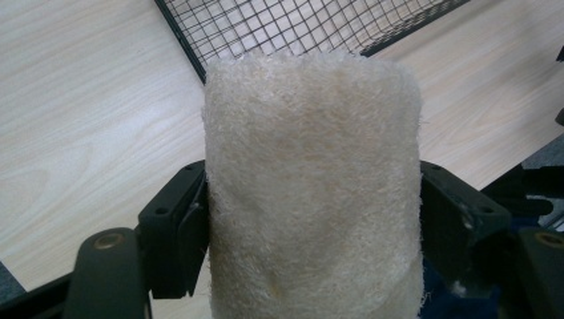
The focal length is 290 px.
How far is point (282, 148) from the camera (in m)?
0.07
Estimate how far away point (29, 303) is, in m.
0.06
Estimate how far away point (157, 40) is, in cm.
25.0
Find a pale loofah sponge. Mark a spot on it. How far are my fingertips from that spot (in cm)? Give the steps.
Where the fingertips would meet: at (308, 176), depth ~ 11.2 cm
Pale loofah sponge: at (311, 116), depth ~ 6.5 cm
Forward = object depth - fingertip depth = 6.5 - 11.2 = -4.7 cm
Right of the fingertips ~ -0.4 cm
Down from the fingertips ~ -1.6 cm
Straight-line distance = sqrt(forward**2 + right**2 + down**2) = sqrt((-4.7)**2 + (-0.4)**2 + (-1.6)**2) = 5.0 cm
